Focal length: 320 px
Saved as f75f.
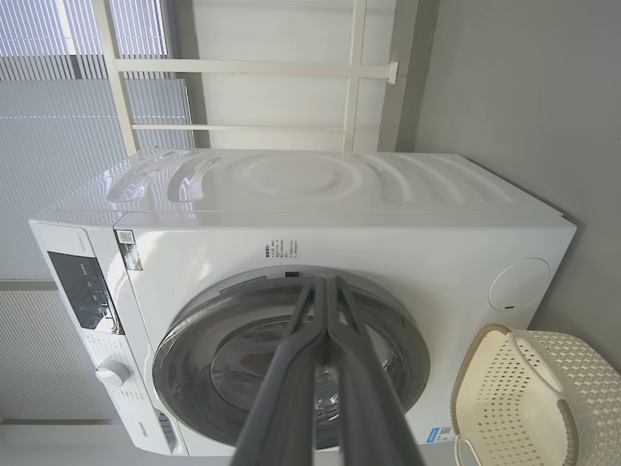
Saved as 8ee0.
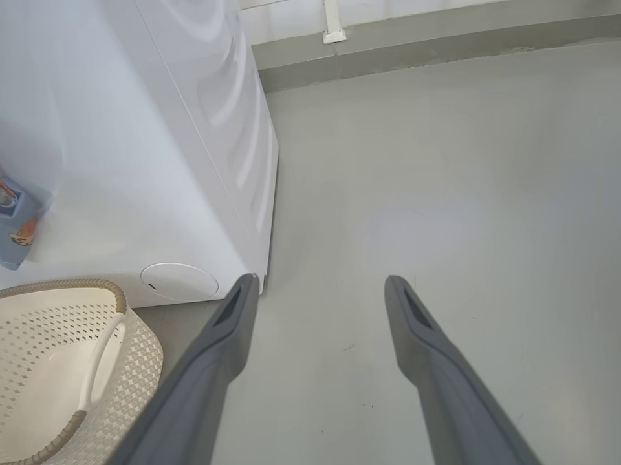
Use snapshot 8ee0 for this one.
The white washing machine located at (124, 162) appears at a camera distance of 29.0 centimetres.
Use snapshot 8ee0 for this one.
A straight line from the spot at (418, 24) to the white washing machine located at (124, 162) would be 99.5 centimetres long.
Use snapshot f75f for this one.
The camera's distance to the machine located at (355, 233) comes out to 43.4 centimetres.
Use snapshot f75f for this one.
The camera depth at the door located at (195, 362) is 49.5 centimetres.
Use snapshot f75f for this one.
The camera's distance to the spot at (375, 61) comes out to 115.1 centimetres.
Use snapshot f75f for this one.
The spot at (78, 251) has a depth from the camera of 43.6 centimetres.
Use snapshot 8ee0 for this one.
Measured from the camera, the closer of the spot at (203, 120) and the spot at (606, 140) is the spot at (203, 120).
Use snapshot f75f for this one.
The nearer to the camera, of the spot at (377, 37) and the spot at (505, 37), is the spot at (505, 37).
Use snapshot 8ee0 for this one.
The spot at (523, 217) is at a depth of 49.8 centimetres.
